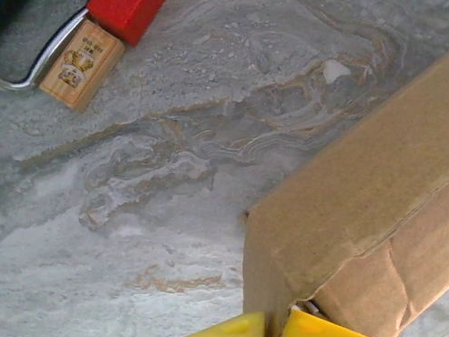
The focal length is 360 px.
Would the centre of the photo get closer to the red block at <132, 2> if the red block at <132, 2> were nudged slightly leftward? no
Which side of the frame should the arm head for if it wants to avoid the red block at <132, 2>: left or right? right
If the image were cropped to keep only x < width / 2, would the wooden tag at <81, 62> be cut out? no
